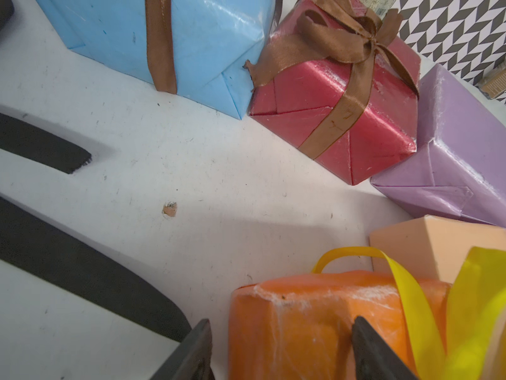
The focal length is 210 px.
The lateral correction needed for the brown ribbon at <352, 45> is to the right.
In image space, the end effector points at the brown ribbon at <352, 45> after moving up.
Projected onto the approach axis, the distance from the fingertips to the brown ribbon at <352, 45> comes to 12 cm.
